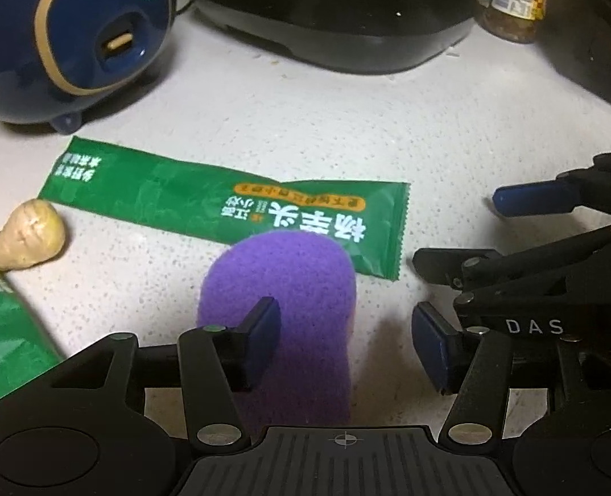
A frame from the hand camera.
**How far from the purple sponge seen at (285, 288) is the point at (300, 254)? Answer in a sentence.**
The point at (300, 254) and the purple sponge seen at (285, 288) sit about 0.019 metres from each other.

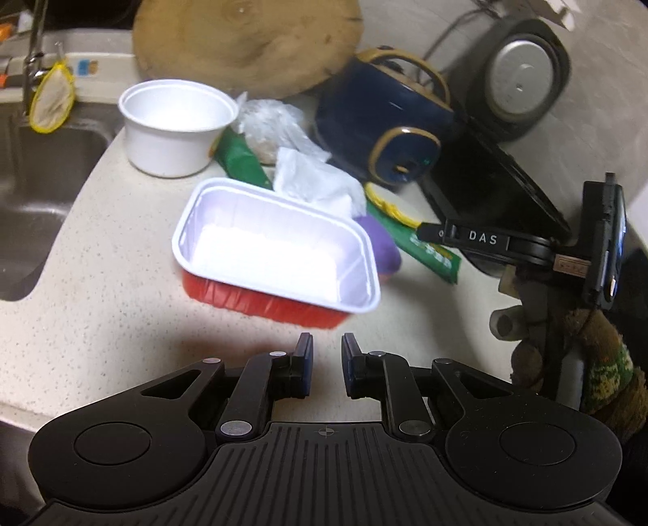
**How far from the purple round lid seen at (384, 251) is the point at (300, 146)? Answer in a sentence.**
The point at (300, 146) and the purple round lid seen at (384, 251) sit about 0.191 metres from each other.

